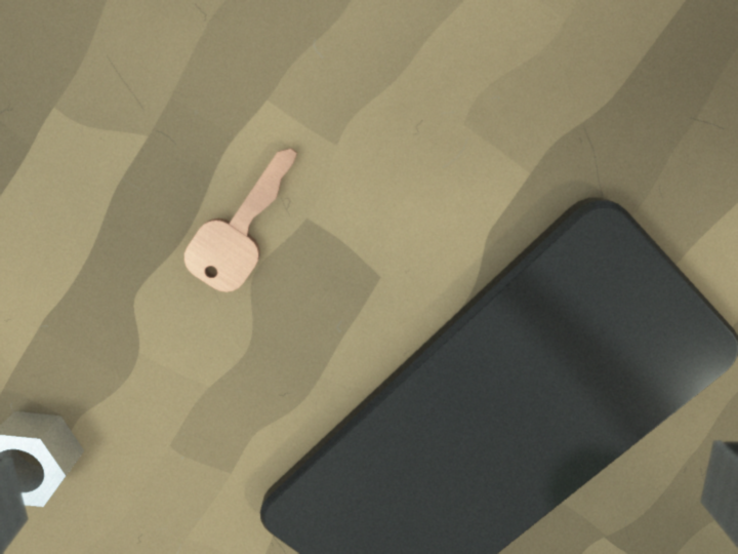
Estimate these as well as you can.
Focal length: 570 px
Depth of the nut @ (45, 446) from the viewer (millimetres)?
178

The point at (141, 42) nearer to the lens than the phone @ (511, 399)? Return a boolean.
True

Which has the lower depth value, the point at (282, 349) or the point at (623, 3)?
point at (623, 3)

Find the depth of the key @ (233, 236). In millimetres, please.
168

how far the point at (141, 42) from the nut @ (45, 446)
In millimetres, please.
125

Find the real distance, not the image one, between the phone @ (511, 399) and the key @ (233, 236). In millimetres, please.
101

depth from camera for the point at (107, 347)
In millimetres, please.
182

